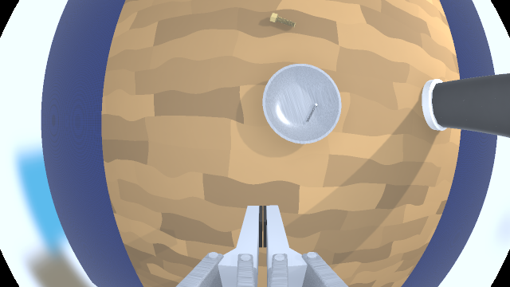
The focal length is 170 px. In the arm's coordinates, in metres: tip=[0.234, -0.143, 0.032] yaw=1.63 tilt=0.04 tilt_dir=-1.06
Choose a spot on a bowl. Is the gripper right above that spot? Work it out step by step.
Bowl: at (298, 102)
Going straight down, the gripper lands at: (265, 179)
Gap right in the image ≈ 0.041 m
Gap up in the image ≈ 0.098 m
Image right, in the arm's axes = (cos(yaw), sin(yaw)) = (cos(1.63), sin(1.63)) = (-0.059, 0.998)
Image up, in the arm's axes = (-sin(yaw), cos(yaw)) = (-0.998, -0.059)
Move = gap right × image right + gap up × image up = 0.041 × (-0.059, 0.998) + 0.098 × (-0.998, -0.059) = (-0.100, 0.035) m
Goal = tip + move = (0.234, -0.143) + (-0.100, 0.035) = (0.134, -0.108) m
Distance to move = √((-0.100)² + 0.035²) = 0.106 m
Lined up (within 0.02 m)? 0.106 ≥ 0.02, so no
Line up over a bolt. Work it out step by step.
Bolt: at (311, 112)
Going straight down, the gripper lands at: (265, 179)
Gap right in the image ≈ 0.057 m
Gap up in the image ≈ 0.086 m
Image right, in the arm's axes = (cos(yaw), sin(yaw)) = (cos(1.63), sin(1.63)) = (-0.059, 0.998)
Image up, in the arm's axes = (-sin(yaw), cos(yaw)) = (-0.998, -0.059)
Move = gap right × image right + gap up × image up = 0.057 × (-0.059, 0.998) + 0.086 × (-0.998, -0.059) = (-0.089, 0.052) m
Goal = tip + move = (0.234, -0.143) + (-0.089, 0.052) = (0.145, -0.091) m
Distance to move = √((-0.089)² + 0.052²) = 0.103 m
Lined up to begin with (within 0.02 m)? 0.103 ≥ 0.02, so no
